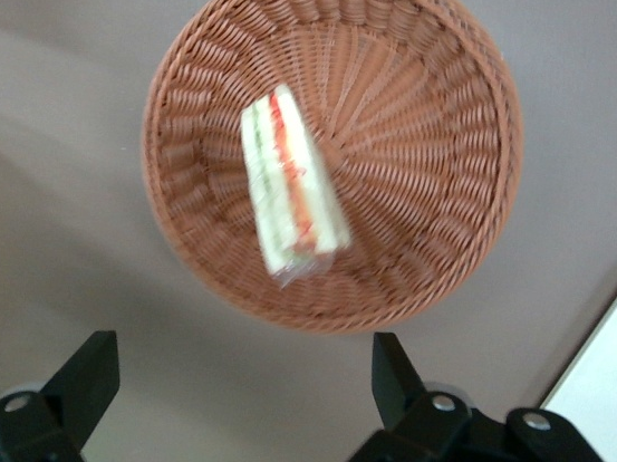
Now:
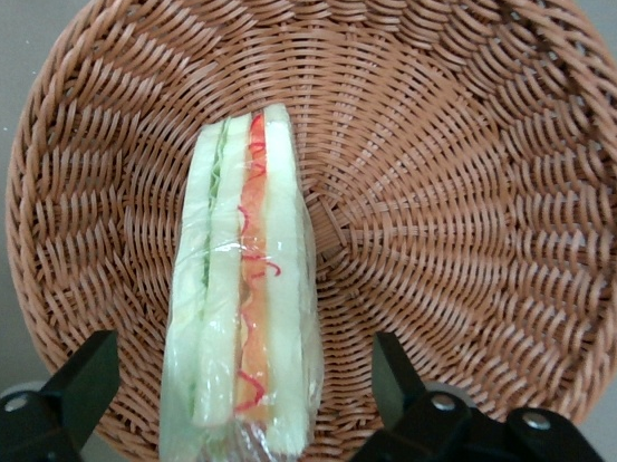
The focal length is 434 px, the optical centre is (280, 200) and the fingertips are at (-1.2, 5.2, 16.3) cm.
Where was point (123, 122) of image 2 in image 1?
[194, 122]
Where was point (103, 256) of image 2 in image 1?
[202, 207]
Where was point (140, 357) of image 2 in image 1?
[242, 263]
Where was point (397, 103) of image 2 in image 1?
[352, 62]
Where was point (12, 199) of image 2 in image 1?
[148, 182]
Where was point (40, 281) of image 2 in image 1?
[175, 226]
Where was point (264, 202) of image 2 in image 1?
[288, 140]
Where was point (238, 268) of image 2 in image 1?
[283, 176]
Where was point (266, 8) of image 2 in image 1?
[258, 29]
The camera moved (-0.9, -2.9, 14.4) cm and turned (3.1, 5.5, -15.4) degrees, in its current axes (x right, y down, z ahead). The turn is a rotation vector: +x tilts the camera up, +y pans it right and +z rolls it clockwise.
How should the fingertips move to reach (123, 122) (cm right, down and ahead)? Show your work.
In image 1: (194, 122)
Lens distortion: small
Corrected for the turn = (194, 122) rotated by (-3.1, -5.5, 15.4) degrees = (173, 119)
Disparity in x = 173 - 123 = 50 px
Pixels from centre = 173 - 280 = -107 px
Depth = (focal length * move right - pixels from centre * move ahead) / disparity = (434 * (-0.9) - (-107) * 14.4) / 50 = (-390.6 - (-1540.8)) / 50 = 1150.2 / 50 = 23.0 cm
Right of the camera = (x - centre x) * depth / focal length = (123 - 280) * 23.0 / 434 = -8.3 cm
Down from the camera = (y - centre y) * depth / focal length = (122 - 200) * 23.0 / 434 = -4.1 cm
From the fingertips = (right, down, depth) - fingertips = (-8.3, -4.1, 23.0) - (-1.2, 5.2, 16.3) = (-7.1, -9.3, 6.7) cm
Between the fingers? no
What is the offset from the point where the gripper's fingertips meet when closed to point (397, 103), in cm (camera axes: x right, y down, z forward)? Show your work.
In image 1: (352, 62)
Lens distortion: small
Corrected for the turn = (352, 62) rotated by (-3.1, -5.5, 15.4) degrees = (339, 107)
Disparity in x = 339 - 397 = -58 px
Pixels from centre = 339 - 280 = 59 px
Depth = (focal length * move right - pixels from centre * move ahead) / disparity = (434 * (-0.9) - 59 * 14.4) / (-58) = (-390.6 - 849.6) / (-58) = -1240.2 / (-58) = 21.4 cm
Right of the camera = (x - centre x) * depth / focal length = (397 - 280) * 21.4 / 434 = 5.8 cm
Down from the camera = (y - centre y) * depth / focal length = (103 - 200) * 21.4 / 434 = -4.8 cm
From the fingertips = (right, down, depth) - fingertips = (5.8, -4.8, 21.4) - (-1.2, 5.2, 16.3) = (7.0, -10.0, 5.1) cm
Between the fingers? no
